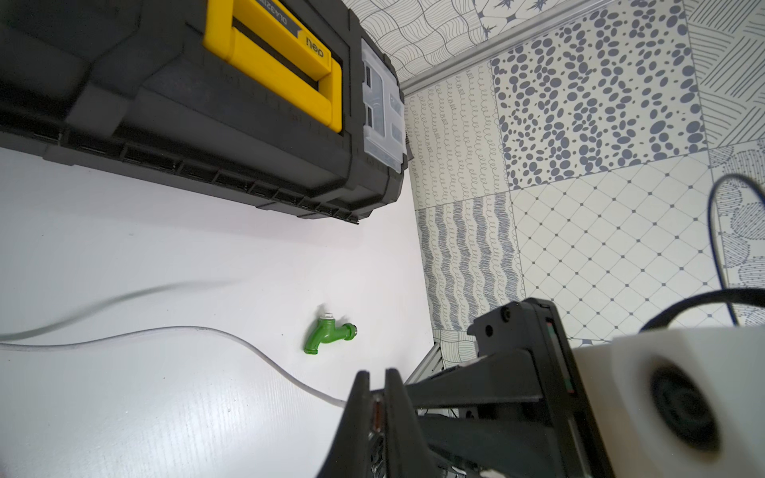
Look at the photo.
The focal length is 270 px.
- distance, fingertips to the toolbox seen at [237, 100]: 6.7 inches
